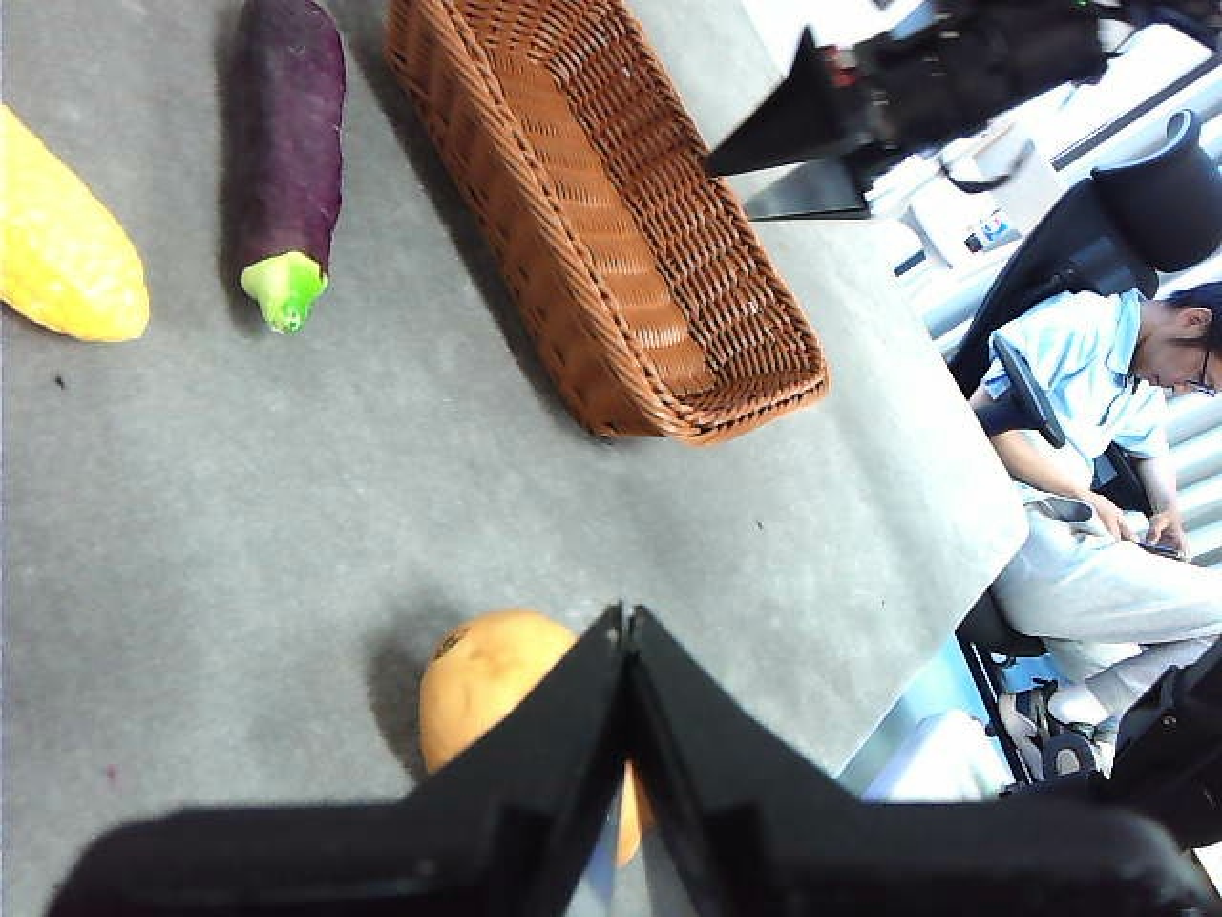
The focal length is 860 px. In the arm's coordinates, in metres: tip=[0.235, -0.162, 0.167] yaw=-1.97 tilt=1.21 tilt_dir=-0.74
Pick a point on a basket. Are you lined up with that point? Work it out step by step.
Basket: pixel (611, 213)
Where the gripper would land if it went straight down: (208, 873)
Gap right in the image ≈ 0.113 m
Gap up in the image ≈ 0.394 m
Image right, in the arm's axes = (cos(yaw), sin(yaw)) = (cos(-1.97), sin(-1.97)) = (-0.389, -0.921)
Image up, in the arm's axes = (-sin(yaw), cos(yaw)) = (0.921, -0.389)
Move = gap right × image right + gap up × image up = 0.113 × (-0.389, -0.921) + 0.394 × (0.921, -0.389) = (0.319, -0.257) m
Target = tip + move = (0.235, -0.162) + (0.319, -0.257) = (0.554, -0.419) m
Distance to move = √(0.319² + (-0.257)²) = 0.410 m
Lined up (within 0.02 m)? 0.410 ≥ 0.02, so no
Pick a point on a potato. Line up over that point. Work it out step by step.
Potato: pixel (487, 690)
Where the gripper would land if it went straight down: (208, 873)
Gap right in the image ≈ 0.046 m
Gap up in the image ≈ 0.048 m
Image right, in the arm's axes = (cos(yaw), sin(yaw)) = (cos(-1.97), sin(-1.97)) = (-0.389, -0.921)
Image up, in the arm's axes = (-sin(yaw), cos(yaw)) = (0.921, -0.389)
Move = gap right × image right + gap up × image up = 0.046 × (-0.389, -0.921) + 0.048 × (0.921, -0.389) = (0.026, -0.061) m
Target = tip + move = (0.235, -0.162) + (0.026, -0.061) = (0.261, -0.223) m
Distance to move = √(0.026² + (-0.061)²) = 0.066 m
Lined up already (within 0.02 m)? 0.066 ≥ 0.02, so no
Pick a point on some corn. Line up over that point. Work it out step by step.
Corn: pixel (67, 251)
Where the gripper would land if it went straight down: (208, 873)
Gap right in the image ≈ -0.098 m
Gap up in the image ≈ 0.129 m
Image right, in the arm's axes = (cos(yaw), sin(yaw)) = (cos(-1.97), sin(-1.97)) = (-0.389, -0.921)
Image up, in the arm's axes = (-sin(yaw), cos(yaw)) = (0.921, -0.389)
Move = gap right × image right + gap up × image up = -0.098 × (-0.389, -0.921) + 0.129 × (0.921, -0.389) = (0.157, 0.040) m
Target = tip + move = (0.235, -0.162) + (0.157, 0.040) = (0.392, -0.122) m
Distance to move = √(0.157² + 0.040²) = 0.162 m
Lined up already (within 0.02 m)? 0.162 ≥ 0.02, so no
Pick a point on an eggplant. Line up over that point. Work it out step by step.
Eggplant: pixel (289, 144)
Where the gripper would land if it went straight down: (208, 873)
Gap right in the image ≈ -0.062 m (as if seen from straight overhead; perspective puts the point's pixel right of the landing spot)
Gap up in the image ≈ 0.227 m
Image right, in the arm's axes = (cos(yaw), sin(yaw)) = (cos(-1.97), sin(-1.97)) = (-0.389, -0.921)
Image up, in the arm's axes = (-sin(yaw), cos(yaw)) = (0.921, -0.389)
Move = gap right × image right + gap up × image up = -0.062 × (-0.389, -0.921) + 0.227 × (0.921, -0.389) = (0.233, -0.031) m
Target = tip + move = (0.235, -0.162) + (0.233, -0.031) = (0.468, -0.193) m
Distance to move = √(0.233² + (-0.031)²) = 0.235 m
Lined up already (within 0.02 m)? 0.235 ≥ 0.02, so no
